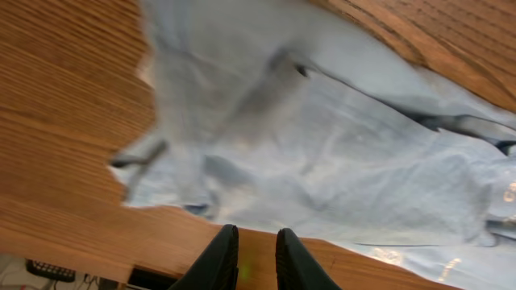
Measured at the fingertips, my distance to the dusty blue garment at (318, 139) is 10.1 cm.
